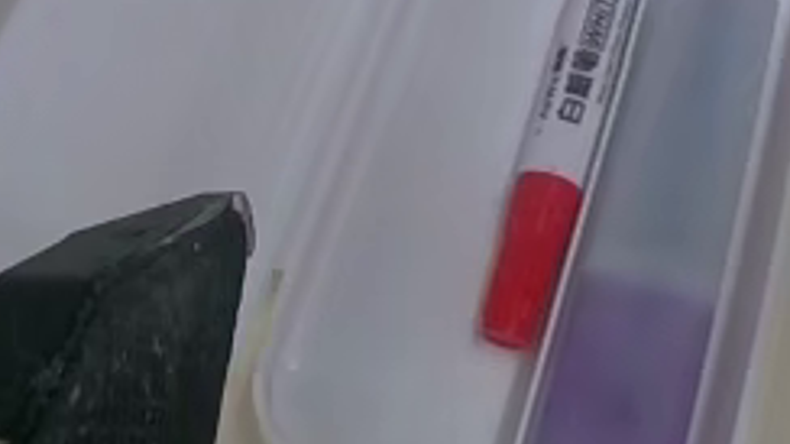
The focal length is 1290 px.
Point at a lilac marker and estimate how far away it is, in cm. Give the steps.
Location: (629, 341)
Edges: (591, 208), (729, 240)
Size in pixels = √((729 - 591)² + (240 - 208)²) = 142 px
Actual size ≈ 2.8 cm
Distance from the camera = focal length · actual size / size in pixels = 1290 · 2.8 / 142 = 25.4 cm
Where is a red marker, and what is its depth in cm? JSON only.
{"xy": [600, 8], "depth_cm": 25.8}
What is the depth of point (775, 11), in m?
0.274
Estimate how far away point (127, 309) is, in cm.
7.9
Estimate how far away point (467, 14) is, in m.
0.267
